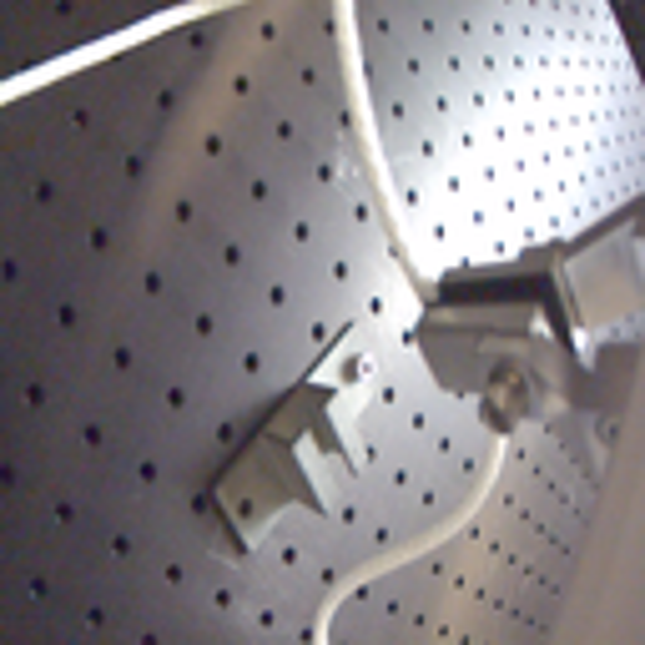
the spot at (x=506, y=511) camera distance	32.8 centimetres
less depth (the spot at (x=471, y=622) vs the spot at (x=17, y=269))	the spot at (x=17, y=269)
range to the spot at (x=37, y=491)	17.0 centimetres
